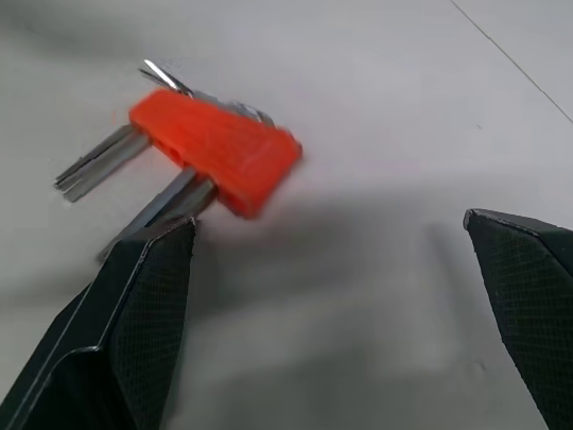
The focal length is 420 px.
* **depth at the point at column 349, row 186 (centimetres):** 13.7
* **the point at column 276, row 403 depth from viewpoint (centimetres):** 9.8
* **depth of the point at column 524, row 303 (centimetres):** 7.9
